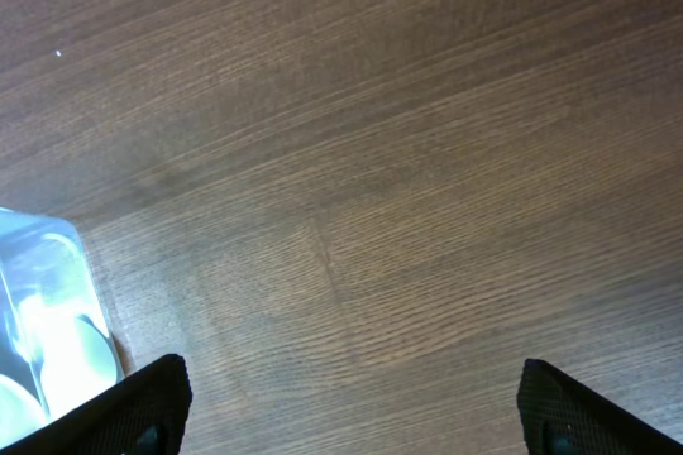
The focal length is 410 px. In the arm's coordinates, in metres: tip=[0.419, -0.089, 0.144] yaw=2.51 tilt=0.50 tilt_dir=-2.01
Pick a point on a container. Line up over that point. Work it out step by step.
Container: pixel (34, 355)
Going straight down, the gripper lands at: (380, 300)
Offset right in the picture ≈ -0.233 m
Offset up in the picture ≈ -0.043 m
Picture right, in the arm's axes = (cos(yaw), sin(yaw)) = (cos(2.51), sin(2.51)) = (-0.807, 0.590)
Picture up, in the arm's axes = (-sin(yaw), cos(yaw)) = (-0.590, -0.807)
Move = offset right * picture right + offset up * picture up = -0.233 * (-0.807, 0.590) + (-0.043) * (-0.590, -0.807) = (0.213, -0.103) m
New position = tip + move = (0.419, -0.089) + (0.213, -0.103) = (0.632, -0.192) m
Length of the move = sqrt(0.213^2 + (-0.103)^2) = 0.237 m
Lined up to begin with (within 0.02 m)? 0.237 >= 0.02, so no
